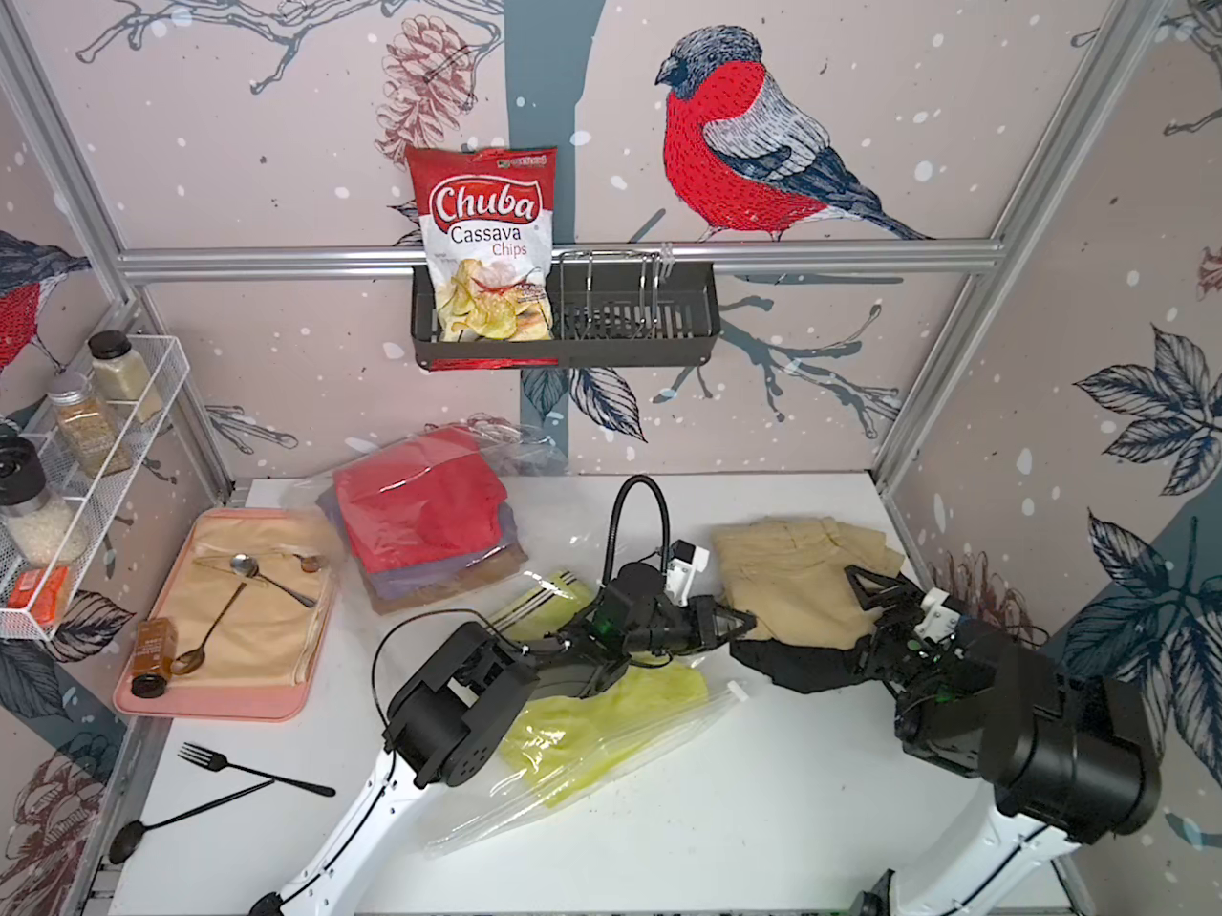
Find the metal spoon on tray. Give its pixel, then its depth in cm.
(250, 569), 109.6 cm
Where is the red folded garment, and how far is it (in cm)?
(429, 497), 107.6 cm
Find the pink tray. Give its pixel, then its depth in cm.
(239, 630), 103.2 cm
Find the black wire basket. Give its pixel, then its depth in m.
(612, 308), 1.094 m
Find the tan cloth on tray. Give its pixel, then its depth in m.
(252, 593), 1.078 m
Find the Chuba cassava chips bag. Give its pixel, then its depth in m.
(488, 240), 0.838 m
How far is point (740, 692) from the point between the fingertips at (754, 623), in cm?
9.2
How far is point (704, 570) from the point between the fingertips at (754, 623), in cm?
9.5
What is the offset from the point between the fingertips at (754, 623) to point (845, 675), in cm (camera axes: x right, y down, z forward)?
12.8, 7.3, 1.5
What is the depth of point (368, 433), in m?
1.212
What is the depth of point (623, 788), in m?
0.882
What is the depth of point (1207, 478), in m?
0.687
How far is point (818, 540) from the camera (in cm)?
100.8
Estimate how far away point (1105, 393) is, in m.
0.802
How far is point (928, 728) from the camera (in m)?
0.727
